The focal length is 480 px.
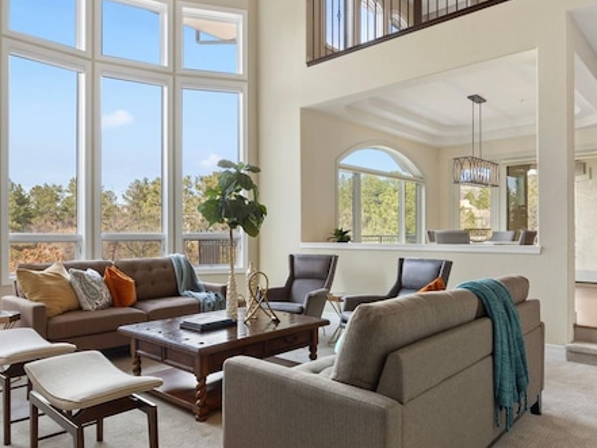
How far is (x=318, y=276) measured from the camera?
5536mm

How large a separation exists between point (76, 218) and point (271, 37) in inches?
151

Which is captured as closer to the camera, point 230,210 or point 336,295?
point 230,210

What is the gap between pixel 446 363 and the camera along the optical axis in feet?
6.68

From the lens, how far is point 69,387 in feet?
6.95

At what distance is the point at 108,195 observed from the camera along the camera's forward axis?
6213mm

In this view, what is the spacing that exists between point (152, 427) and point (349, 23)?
6.94m

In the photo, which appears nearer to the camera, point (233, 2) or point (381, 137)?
point (233, 2)

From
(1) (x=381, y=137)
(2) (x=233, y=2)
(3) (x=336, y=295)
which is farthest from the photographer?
(1) (x=381, y=137)

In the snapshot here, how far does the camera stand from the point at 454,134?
31.7ft

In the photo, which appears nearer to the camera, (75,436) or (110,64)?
(75,436)

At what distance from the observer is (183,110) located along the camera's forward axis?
22.5ft

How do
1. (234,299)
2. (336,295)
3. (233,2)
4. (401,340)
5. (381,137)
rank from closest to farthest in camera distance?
(401,340), (234,299), (336,295), (233,2), (381,137)

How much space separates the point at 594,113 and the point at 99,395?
8083 millimetres

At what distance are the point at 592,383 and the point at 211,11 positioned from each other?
256 inches

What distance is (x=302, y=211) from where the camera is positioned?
6.70 meters

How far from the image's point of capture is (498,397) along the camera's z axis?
8.08 feet

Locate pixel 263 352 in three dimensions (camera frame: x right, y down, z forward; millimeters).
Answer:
(-258, 929, 3406)

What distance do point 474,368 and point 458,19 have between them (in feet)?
13.7

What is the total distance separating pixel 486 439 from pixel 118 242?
205 inches

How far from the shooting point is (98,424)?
2.62m

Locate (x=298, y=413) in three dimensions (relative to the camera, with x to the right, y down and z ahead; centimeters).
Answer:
(0, 75, 187)

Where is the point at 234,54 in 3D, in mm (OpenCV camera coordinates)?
(-978, -2574, 7236)
